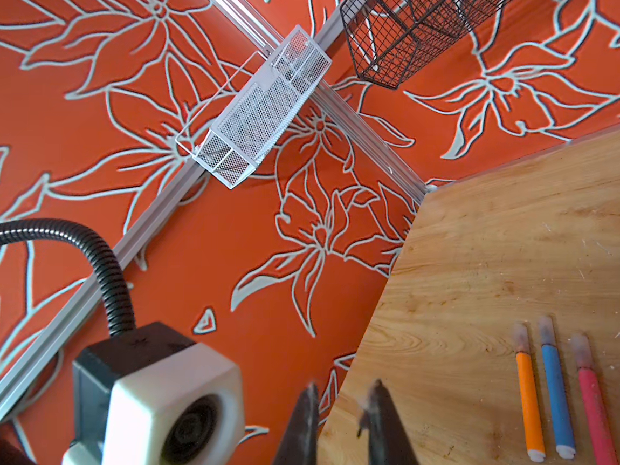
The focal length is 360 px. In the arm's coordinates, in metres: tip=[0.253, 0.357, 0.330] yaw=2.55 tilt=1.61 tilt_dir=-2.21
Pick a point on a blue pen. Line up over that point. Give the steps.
Blue pen: pixel (551, 359)
Where the gripper would land: (339, 406)
Gap right in the picture: about -0.010 m (measured parallel to the ground, though from here the point appears right of the landing spot)
Gap up in the picture: about 0.218 m
Picture right, in the arm's axes = (cos(yaw), sin(yaw)) = (cos(2.55), sin(2.55)) = (-0.830, 0.558)
Picture up, in the arm's axes = (-sin(yaw), cos(yaw)) = (-0.558, -0.830)
Move = gap right * picture right + gap up * picture up = -0.010 * (-0.830, 0.558) + 0.218 * (-0.558, -0.830) = (-0.113, -0.187) m
Target = tip + move = (0.253, 0.357) + (-0.113, -0.187) = (0.140, 0.170) m
Distance to move = sqrt((-0.113)^2 + (-0.187)^2) = 0.218 m
Lined up before the move (within 0.02 m)? 0.218 >= 0.02, so no
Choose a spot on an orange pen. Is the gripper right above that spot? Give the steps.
Orange pen: pixel (526, 379)
Where the gripper would land: (339, 406)
Gap right in the picture: about -0.043 m (measured parallel to the ground, though from here the point appears right of the landing spot)
Gap up in the picture: about 0.215 m
Picture right, in the arm's axes = (cos(yaw), sin(yaw)) = (cos(2.55), sin(2.55)) = (-0.830, 0.558)
Picture up, in the arm's axes = (-sin(yaw), cos(yaw)) = (-0.558, -0.830)
Move = gap right * picture right + gap up * picture up = -0.043 * (-0.830, 0.558) + 0.215 * (-0.558, -0.830) = (-0.084, -0.202) m
Target = tip + move = (0.253, 0.357) + (-0.084, -0.202) = (0.169, 0.155) m
Distance to move = sqrt((-0.084)^2 + (-0.202)^2) = 0.219 m
Lined up (within 0.02 m)? 0.219 >= 0.02, so no
